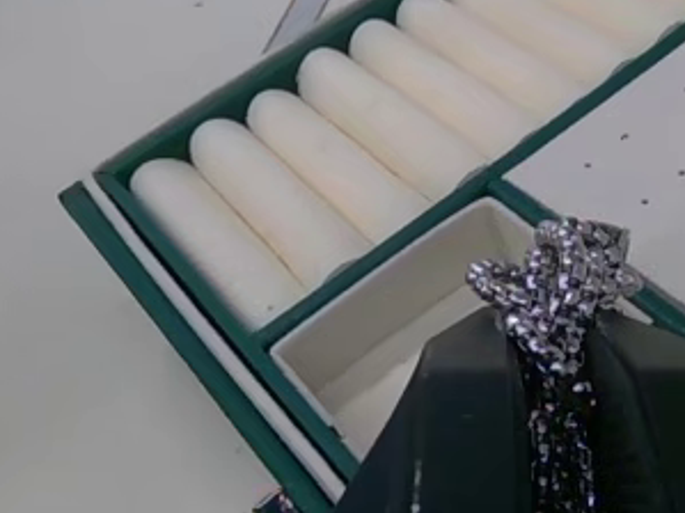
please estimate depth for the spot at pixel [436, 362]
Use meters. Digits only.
0.081

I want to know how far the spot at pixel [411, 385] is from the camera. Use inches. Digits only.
3.1

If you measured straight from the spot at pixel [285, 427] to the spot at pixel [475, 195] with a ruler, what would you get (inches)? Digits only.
2.1

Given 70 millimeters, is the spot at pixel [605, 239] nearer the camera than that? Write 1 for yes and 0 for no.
0

